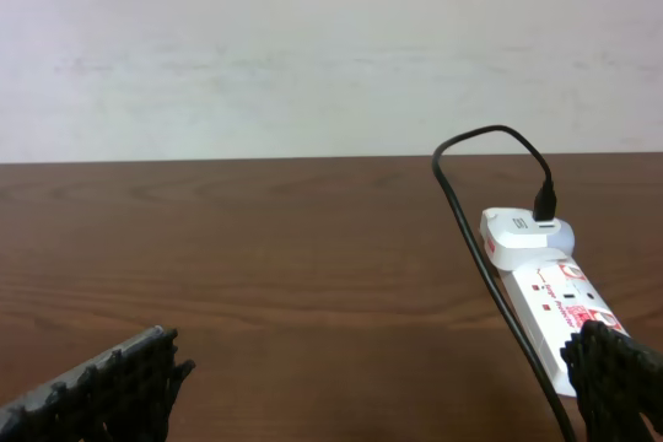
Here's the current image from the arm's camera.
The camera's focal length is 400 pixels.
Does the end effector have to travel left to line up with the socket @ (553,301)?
No.
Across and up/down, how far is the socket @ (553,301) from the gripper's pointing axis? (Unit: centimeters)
Right 14.5 cm and down 11.5 cm.
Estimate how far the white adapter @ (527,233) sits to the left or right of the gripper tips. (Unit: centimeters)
Right 13.6 cm.
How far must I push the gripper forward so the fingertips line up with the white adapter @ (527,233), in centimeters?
About 23.0 cm.
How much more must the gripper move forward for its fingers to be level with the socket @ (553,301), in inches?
About 7.2 in.
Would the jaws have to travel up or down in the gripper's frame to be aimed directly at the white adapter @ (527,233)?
Down.
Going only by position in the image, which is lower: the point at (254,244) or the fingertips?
The fingertips.
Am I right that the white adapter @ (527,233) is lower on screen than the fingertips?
No.
